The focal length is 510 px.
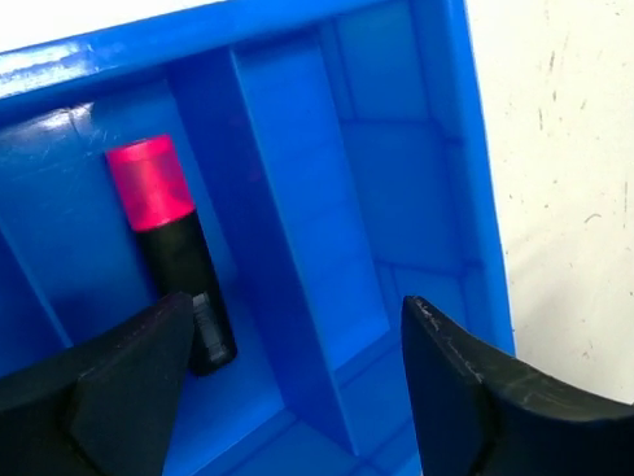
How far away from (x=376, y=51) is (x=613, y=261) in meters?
0.390

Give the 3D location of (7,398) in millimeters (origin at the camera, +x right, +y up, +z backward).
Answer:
(-45, -23, -72)

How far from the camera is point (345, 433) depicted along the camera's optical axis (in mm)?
225

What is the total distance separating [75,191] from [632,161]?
492 millimetres

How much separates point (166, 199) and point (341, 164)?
4.16 inches

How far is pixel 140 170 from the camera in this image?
0.190 meters

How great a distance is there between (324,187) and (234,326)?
0.084m

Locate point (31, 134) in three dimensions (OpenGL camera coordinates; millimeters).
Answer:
(-103, 37, -182)

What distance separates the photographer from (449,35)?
7.68 inches

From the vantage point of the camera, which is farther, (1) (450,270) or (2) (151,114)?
(1) (450,270)

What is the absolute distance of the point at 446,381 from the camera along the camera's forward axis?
96 millimetres

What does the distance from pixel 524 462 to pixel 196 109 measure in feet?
0.575

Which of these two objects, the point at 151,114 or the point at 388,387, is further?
the point at 388,387

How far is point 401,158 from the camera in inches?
9.56

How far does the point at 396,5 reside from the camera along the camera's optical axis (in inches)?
8.14

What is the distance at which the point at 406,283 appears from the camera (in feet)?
0.922

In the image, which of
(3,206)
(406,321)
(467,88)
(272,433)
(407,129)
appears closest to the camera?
(406,321)

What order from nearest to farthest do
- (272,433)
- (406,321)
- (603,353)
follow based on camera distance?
(406,321) → (272,433) → (603,353)

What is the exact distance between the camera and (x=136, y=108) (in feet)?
0.664

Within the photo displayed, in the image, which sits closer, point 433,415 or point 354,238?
point 433,415

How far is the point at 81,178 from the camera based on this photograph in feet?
0.635

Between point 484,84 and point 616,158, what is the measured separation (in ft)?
0.683

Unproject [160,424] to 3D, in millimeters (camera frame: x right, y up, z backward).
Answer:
(-37, -44, -118)
